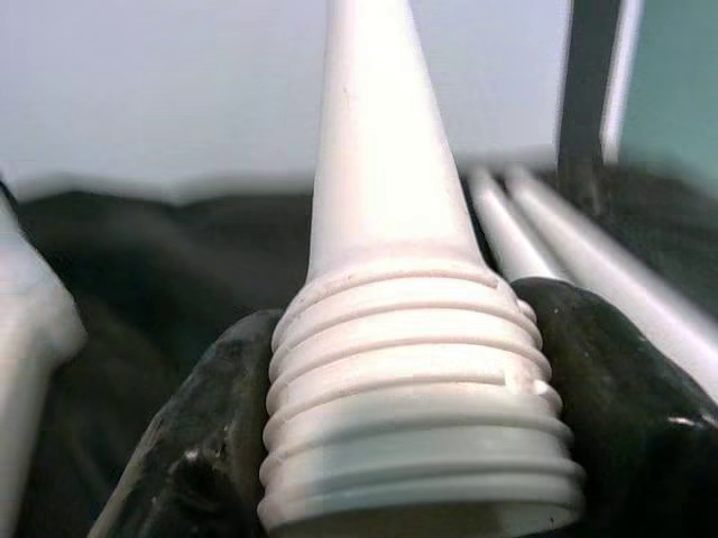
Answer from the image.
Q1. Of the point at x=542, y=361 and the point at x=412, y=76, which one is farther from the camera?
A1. the point at x=412, y=76

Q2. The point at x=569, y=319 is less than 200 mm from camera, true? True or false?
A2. true

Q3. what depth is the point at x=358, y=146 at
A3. ~93 mm

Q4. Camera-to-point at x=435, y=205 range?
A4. ~83 mm

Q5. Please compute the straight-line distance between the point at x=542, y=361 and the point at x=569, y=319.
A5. ~10 mm

